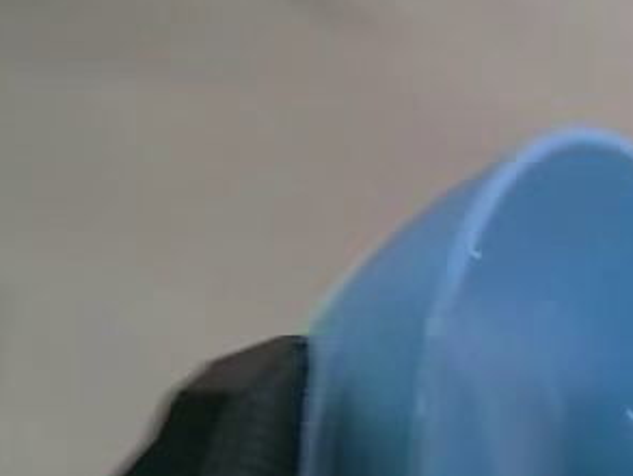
1. Could you estimate how far the blue bowl seen at (534, 416) is from the camera?
5.5 inches
2. From the camera's point of view, how much farther is the surface at (575, 306) than the surface at (431, 325)?
1.9 inches
3. Depth to the surface at (277, 373), please.
3.3 inches
4. Who's farther from the camera here, the surface at (11, 355) or the surface at (240, 444)?
the surface at (11, 355)
5. Depth to the surface at (271, 459), please.
3.1 inches
